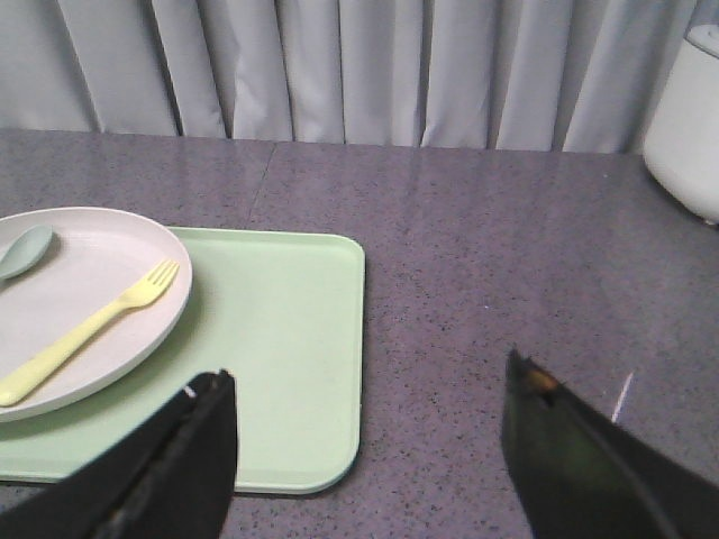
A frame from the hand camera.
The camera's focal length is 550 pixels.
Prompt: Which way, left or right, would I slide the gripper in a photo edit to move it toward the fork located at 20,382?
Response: left

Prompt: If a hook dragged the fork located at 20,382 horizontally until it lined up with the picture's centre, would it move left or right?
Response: right

